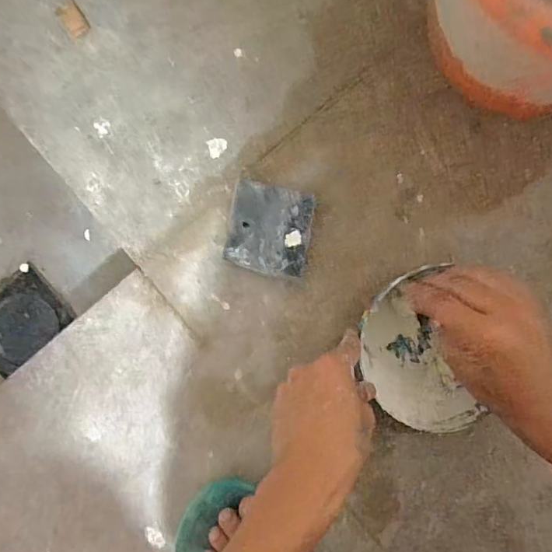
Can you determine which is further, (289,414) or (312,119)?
(312,119)

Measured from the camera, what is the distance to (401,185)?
0.469 metres

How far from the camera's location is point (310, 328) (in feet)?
1.503

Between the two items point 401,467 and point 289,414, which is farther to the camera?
point 401,467

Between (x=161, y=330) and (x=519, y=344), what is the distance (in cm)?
30.2

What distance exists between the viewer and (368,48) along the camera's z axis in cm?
47.8

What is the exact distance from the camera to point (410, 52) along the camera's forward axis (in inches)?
18.70

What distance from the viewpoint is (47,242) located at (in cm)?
56.1

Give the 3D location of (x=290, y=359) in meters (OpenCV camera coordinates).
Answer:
(0.013, 0.078, 0.457)

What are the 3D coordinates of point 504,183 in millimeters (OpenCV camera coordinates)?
(216, -86, 467)

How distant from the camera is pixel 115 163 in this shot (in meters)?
0.470

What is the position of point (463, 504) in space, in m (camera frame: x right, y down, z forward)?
(0.176, 0.215, 0.449)

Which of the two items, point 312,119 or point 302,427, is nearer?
point 302,427

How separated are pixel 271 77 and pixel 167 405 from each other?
1.063 feet

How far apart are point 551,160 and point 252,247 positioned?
29.3 centimetres

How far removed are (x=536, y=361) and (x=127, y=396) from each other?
34.5 centimetres

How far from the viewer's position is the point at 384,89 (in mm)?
476

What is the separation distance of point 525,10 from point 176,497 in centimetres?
45.4

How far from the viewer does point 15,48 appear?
1.576ft

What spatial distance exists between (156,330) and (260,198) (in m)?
0.156

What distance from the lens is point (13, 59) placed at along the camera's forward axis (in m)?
0.480
